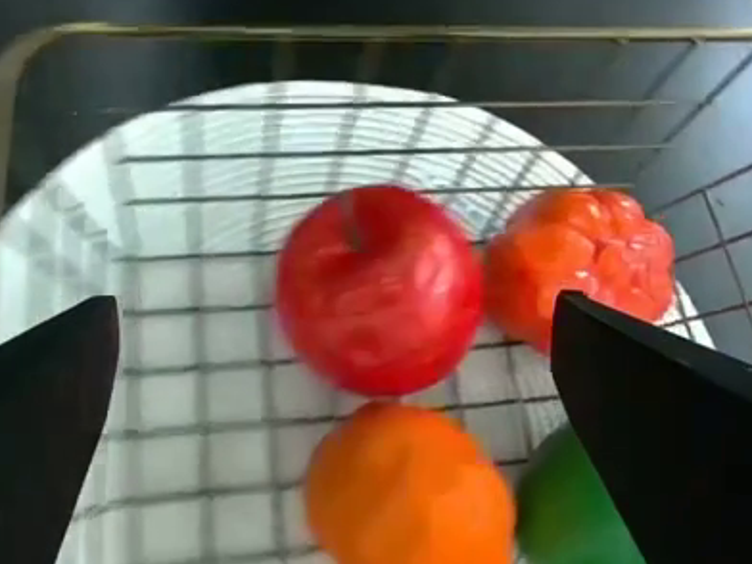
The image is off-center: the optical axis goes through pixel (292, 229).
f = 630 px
How far is the red apple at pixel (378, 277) from the fingertips along the camera's axes (x forward, y left, z up)? Express x, y, z in meters as the signed offset from the fingertips to it.
=> (0.101, -0.020, 0.001)
